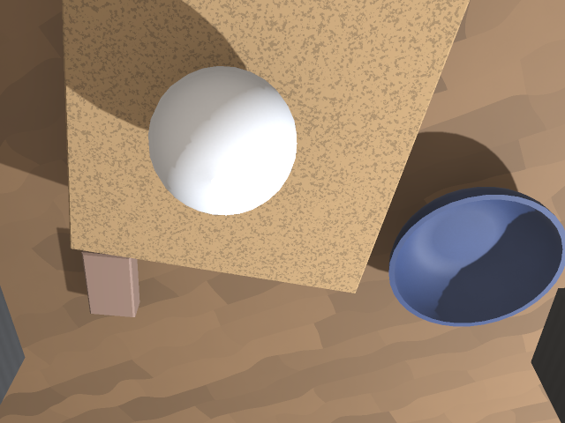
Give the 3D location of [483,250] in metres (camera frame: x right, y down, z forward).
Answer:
(0.120, 0.024, 0.326)

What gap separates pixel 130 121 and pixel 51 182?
102 mm

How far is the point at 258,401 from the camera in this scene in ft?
1.39

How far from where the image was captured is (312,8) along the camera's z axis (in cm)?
20.3

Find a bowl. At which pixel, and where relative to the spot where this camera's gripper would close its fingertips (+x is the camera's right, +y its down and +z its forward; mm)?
[477,256], offset (118, 7, 230)

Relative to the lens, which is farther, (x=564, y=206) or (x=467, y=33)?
(x=564, y=206)

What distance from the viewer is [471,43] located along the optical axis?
0.26 metres

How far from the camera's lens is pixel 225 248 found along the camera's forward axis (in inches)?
10.71

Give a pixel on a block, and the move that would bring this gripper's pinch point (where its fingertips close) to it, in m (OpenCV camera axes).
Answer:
[111, 284], offset (-0.103, 0.024, 0.232)

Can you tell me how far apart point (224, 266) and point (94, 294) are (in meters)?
0.11

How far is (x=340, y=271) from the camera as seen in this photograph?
28.0 centimetres

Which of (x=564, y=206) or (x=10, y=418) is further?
(x=10, y=418)

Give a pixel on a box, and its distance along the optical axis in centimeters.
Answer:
(330, 91), 22.2 centimeters

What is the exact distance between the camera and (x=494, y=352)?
38.6cm

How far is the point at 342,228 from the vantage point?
264mm

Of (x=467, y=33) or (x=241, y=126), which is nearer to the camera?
(x=241, y=126)

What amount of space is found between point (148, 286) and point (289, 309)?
0.09m

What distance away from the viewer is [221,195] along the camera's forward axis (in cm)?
18.7

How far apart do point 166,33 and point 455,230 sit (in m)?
0.20

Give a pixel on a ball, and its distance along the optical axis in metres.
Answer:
[222, 140], 0.178 metres

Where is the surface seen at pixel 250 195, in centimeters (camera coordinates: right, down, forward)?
(-1.1, -0.6, 19.0)
